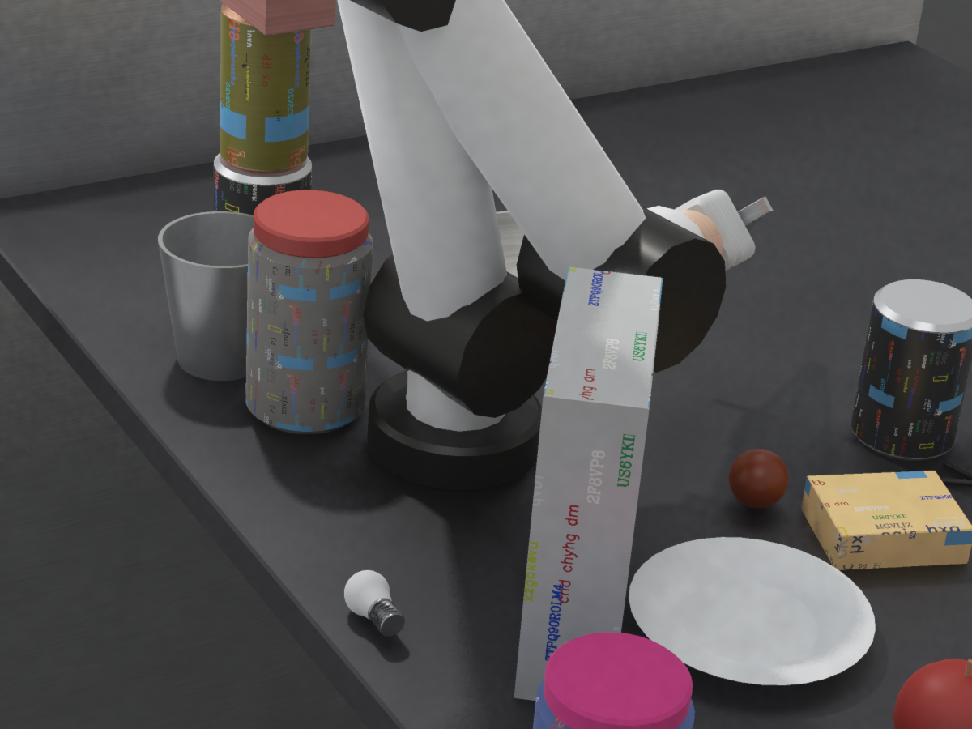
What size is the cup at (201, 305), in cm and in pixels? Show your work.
Actual size: about 12.0 cm
Opposite edges: (198, 377), (206, 212)
Size in the image = sqrt((206 - 198)^2 + (377 - 212)^2) = 165 px
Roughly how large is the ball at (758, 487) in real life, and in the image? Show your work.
Actual size: about 3.9 cm
Opposite edges: (758, 449), (758, 508)
Size in the image = 508 - 449 = 59 px
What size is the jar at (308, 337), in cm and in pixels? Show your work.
Actual size: about 16.7 cm
Opposite edges: (307, 433), (311, 190)
Size in the image = sqrt((311 - 307)^2 + (433 - 190)^2) = 243 px
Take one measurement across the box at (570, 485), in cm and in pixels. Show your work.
Actual size: about 5.6 cm
Opposite edges: (535, 481), (637, 493)
Size in the image = sqrt((637 - 535)^2 + (493 - 481)^2) = 103 px
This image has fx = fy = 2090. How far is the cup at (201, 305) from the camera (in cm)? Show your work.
Depth = focal length * actual size / size in the image = 2090 * 12.0 / 165 = 152.0 cm
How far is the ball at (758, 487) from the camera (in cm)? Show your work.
Depth = focal length * actual size / size in the image = 2090 * 3.9 / 59 = 138.2 cm
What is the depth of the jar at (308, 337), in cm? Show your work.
Depth = focal length * actual size / size in the image = 2090 * 16.7 / 243 = 143.6 cm
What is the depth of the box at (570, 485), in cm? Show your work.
Depth = focal length * actual size / size in the image = 2090 * 5.6 / 103 = 113.6 cm
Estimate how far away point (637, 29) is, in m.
2.011
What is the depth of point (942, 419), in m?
1.456
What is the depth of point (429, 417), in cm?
140.0
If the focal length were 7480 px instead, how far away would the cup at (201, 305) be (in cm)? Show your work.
Depth = focal length * actual size / size in the image = 7480 * 12.0 / 165 = 544.0 cm
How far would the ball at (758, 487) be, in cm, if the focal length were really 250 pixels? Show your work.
Depth = focal length * actual size / size in the image = 250 * 3.9 / 59 = 16.5 cm
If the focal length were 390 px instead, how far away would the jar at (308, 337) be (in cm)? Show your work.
Depth = focal length * actual size / size in the image = 390 * 16.7 / 243 = 26.8 cm
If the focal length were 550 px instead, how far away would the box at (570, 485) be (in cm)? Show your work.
Depth = focal length * actual size / size in the image = 550 * 5.6 / 103 = 29.9 cm
